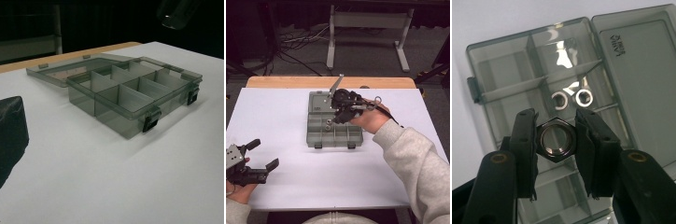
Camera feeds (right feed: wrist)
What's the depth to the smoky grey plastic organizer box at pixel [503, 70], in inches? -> About 8.9 in from the camera.
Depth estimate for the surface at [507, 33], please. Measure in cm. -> Approximately 23.2 cm.
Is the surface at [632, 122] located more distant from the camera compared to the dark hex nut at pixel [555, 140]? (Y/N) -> Y
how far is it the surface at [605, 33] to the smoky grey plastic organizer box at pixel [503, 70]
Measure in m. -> About 0.127 m apart.
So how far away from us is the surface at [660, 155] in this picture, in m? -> Its depth is about 0.261 m.
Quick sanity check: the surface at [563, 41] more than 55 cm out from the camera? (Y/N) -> N
